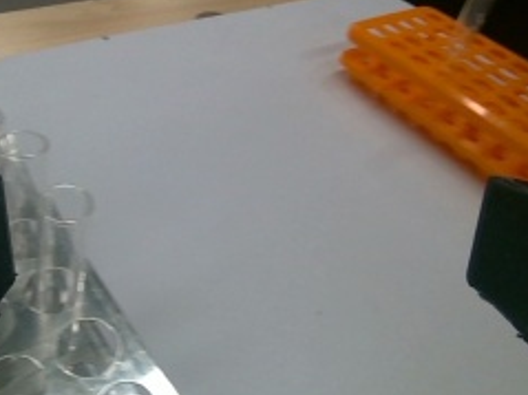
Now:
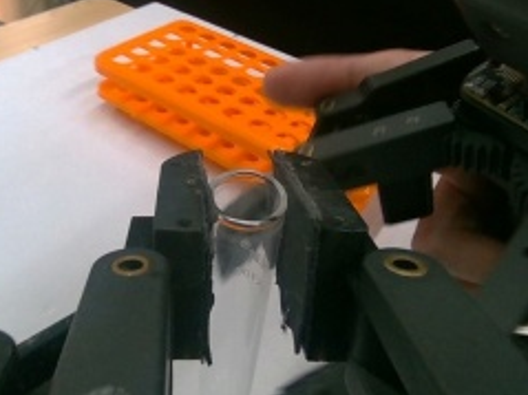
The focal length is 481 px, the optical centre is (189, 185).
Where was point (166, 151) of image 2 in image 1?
[401, 129]
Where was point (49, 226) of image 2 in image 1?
[302, 170]
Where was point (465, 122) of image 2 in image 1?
out of view
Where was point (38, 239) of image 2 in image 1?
[294, 179]
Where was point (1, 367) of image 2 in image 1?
on the gripper
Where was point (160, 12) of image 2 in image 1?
out of view
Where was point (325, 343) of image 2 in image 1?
on the gripper
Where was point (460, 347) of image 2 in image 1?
on the gripper
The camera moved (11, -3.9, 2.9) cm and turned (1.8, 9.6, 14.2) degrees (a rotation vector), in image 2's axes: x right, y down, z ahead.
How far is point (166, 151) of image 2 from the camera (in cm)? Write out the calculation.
Same point in image 1: (401, 129)
Lens distortion: small
With the camera's turn undone = (401, 129) rotated by (-1.8, -9.6, -14.2) degrees = (294, 109)
Disparity in x = 294 - 166 = 128 px
Pixels from centre = 294 - 189 = 105 px
Depth = (focal length × move right - pixels from centre × move ahead) / disparity = (481 × 11 - 105 × 2.9) / 128 = (5291 - 304.5) / 128 = 4986.5 / 128 = 39.0 cm
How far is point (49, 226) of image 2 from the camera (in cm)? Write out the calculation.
Same point in image 1: (302, 170)
Lens distortion: small
With the camera's turn undone = (302, 170) rotated by (-1.8, -9.6, -14.2) degrees = (215, 168)
Disparity in x = 215 - 49 = 166 px
Pixels from centre = 215 - 189 = 26 px
Depth = (focal length × move right - pixels from centre × move ahead) / disparity = (481 × 11 - 26 × 2.9) / 166 = (5291 - 75.4) / 166 = 5215.6 / 166 = 31.4 cm
